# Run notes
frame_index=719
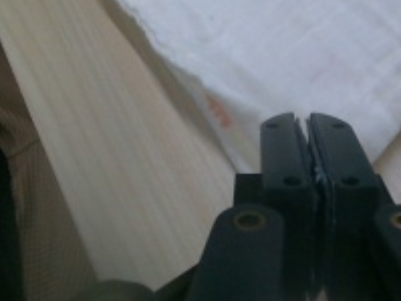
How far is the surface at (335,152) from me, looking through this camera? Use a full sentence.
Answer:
In camera coordinates, the surface at (335,152) has a depth of 0.083 m.
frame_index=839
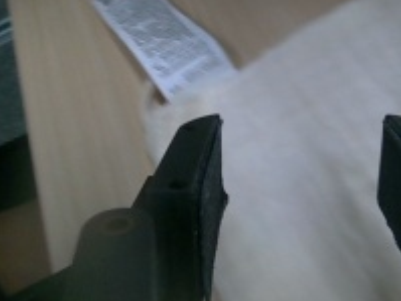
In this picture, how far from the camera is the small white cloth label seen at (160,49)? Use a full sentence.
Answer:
In this image, the depth of the small white cloth label seen at (160,49) is roughly 0.190 m.
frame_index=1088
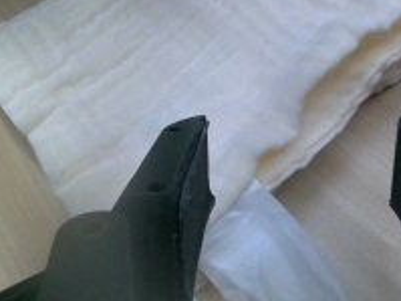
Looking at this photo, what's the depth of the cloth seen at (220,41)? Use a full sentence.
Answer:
The estimated depth of the cloth seen at (220,41) from the camera is 0.172 m.
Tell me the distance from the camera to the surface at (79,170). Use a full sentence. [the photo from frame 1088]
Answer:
The camera sees the surface at (79,170) at a depth of 0.169 m.
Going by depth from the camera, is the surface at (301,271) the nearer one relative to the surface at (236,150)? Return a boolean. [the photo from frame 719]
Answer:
True
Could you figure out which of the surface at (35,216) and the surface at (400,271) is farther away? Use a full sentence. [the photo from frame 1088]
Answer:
Measured from the camera, the farther of the surface at (35,216) and the surface at (400,271) is the surface at (35,216).
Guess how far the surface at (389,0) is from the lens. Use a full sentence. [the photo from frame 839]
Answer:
Looking through the camera, the surface at (389,0) is about 0.167 m away.
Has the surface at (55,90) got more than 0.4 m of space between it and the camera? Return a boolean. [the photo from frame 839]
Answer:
False
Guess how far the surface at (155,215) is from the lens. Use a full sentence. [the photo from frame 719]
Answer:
The depth at the surface at (155,215) is 0.143 m.
